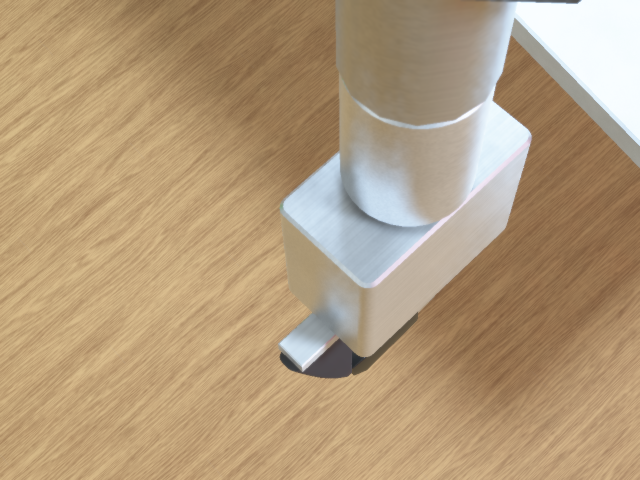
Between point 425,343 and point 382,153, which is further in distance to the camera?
point 425,343

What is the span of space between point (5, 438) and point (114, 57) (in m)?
0.488

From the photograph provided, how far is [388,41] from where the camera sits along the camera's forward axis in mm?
259

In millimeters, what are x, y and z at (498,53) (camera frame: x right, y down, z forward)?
(43, -45, 275)

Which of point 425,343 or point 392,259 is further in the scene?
point 425,343

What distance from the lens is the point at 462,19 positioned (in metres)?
0.249

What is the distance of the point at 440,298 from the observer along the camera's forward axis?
1385mm

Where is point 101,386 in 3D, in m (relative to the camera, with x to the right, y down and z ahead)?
(-0.261, 0.175, 1.365)

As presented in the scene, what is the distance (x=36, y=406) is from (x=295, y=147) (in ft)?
1.453

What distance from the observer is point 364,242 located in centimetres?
34.3

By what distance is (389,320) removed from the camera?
379 millimetres

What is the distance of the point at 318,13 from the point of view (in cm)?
145.4

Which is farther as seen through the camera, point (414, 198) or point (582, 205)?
point (582, 205)

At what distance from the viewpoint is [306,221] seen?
34.7cm

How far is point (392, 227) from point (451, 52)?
9.4 centimetres

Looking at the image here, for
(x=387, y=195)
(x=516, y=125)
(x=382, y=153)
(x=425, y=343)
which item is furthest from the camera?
(x=425, y=343)

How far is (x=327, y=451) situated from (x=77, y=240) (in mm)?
398

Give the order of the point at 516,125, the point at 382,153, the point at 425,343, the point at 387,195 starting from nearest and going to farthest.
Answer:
the point at 382,153 < the point at 387,195 < the point at 516,125 < the point at 425,343

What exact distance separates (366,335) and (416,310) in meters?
0.030

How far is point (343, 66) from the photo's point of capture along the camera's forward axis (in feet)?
0.945

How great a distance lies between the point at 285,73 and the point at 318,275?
109.9 cm

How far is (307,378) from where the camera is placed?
1367 millimetres

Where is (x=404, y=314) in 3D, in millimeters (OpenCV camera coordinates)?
(29, 25, 388)
